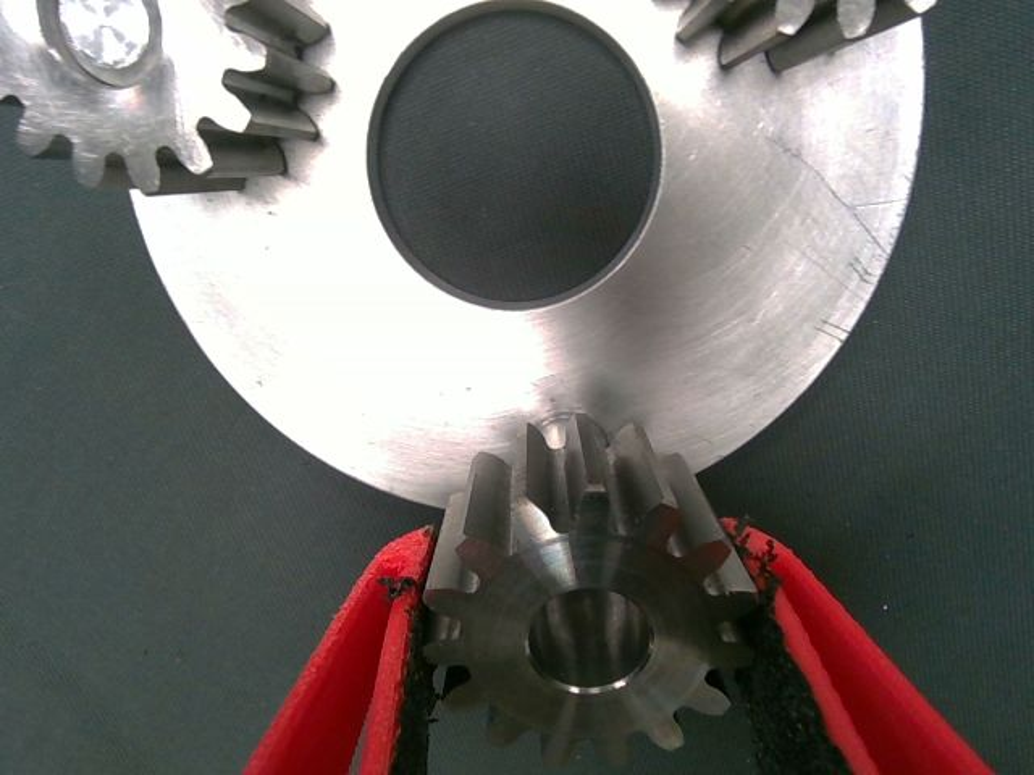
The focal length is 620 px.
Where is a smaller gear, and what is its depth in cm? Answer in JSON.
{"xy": [590, 585], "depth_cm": 7.4}
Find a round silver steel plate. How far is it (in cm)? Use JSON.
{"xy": [396, 378], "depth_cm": 11.9}
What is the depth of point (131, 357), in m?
0.125
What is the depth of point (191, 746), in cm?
15.9
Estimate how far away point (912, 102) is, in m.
0.102
